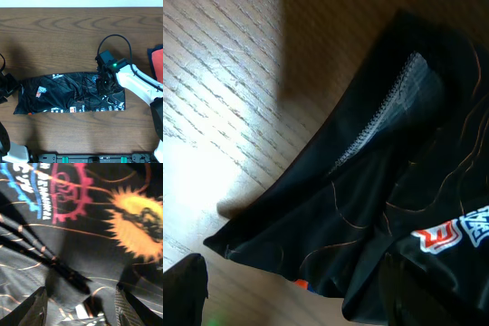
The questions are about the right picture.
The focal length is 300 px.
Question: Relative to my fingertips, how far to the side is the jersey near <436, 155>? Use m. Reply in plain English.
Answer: It comes to 0.069 m right.

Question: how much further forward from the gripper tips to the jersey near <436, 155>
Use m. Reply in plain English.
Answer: The jersey near <436, 155> is 0.056 m ahead.

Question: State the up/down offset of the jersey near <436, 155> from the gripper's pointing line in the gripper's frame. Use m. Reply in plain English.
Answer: Just 0.014 m up.

